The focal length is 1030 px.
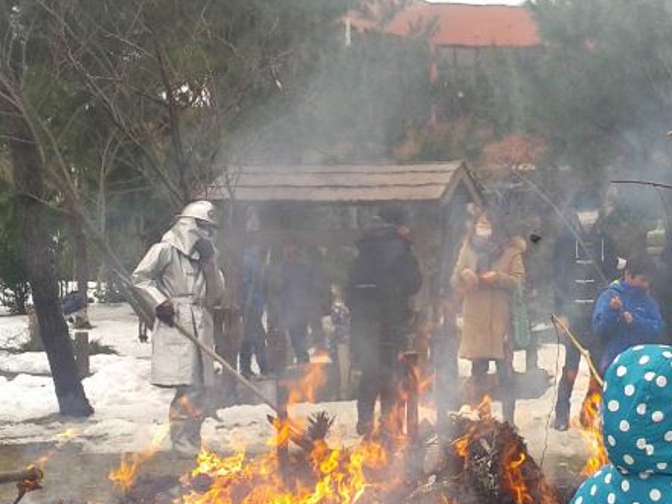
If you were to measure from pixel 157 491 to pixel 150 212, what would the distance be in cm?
652

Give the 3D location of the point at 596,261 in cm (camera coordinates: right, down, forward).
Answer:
(303, 10, 1179)

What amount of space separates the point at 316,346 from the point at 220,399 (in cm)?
351

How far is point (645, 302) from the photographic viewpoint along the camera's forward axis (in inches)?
320

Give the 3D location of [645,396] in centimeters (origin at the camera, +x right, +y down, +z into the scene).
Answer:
(76, 36, 246)

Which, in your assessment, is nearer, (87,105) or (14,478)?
(14,478)

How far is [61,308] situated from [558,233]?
22.2 ft

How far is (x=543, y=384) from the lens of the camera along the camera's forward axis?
1238cm

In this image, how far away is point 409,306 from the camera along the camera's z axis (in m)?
9.74

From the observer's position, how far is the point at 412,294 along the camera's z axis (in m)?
9.79

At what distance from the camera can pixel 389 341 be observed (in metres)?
9.63

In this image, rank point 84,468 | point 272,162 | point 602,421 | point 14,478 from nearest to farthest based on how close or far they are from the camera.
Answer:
point 602,421 < point 14,478 < point 84,468 < point 272,162

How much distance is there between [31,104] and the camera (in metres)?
11.0

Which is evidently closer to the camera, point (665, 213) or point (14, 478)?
point (14, 478)

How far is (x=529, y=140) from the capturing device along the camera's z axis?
53.4 ft

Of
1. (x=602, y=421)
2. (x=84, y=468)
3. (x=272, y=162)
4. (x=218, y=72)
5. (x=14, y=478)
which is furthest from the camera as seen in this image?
(x=272, y=162)

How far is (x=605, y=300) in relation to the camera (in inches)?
316

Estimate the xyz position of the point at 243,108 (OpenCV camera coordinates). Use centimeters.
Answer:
(-98, -154, 1154)

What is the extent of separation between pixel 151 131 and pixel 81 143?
3.13 feet

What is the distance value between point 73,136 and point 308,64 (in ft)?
8.78

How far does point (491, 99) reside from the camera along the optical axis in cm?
1699

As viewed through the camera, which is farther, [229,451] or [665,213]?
[665,213]

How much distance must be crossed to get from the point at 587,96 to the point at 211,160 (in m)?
5.11
